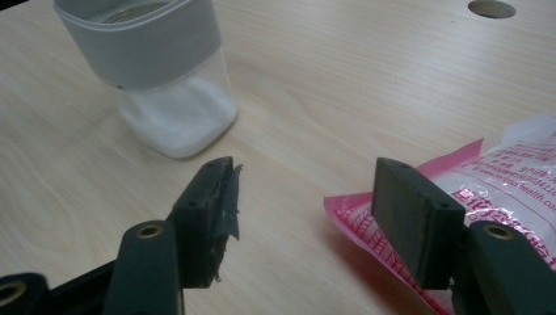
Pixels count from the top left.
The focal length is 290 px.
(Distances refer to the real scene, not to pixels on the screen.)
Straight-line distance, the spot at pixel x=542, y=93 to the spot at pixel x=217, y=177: 11.8in.
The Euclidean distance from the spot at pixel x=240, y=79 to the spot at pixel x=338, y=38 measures 4.9in.
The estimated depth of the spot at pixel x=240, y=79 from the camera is 10.9in.
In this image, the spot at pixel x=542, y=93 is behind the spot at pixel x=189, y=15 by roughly 3.5in.
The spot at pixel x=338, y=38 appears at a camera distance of 12.4in.
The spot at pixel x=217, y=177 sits 2.7in from the camera.
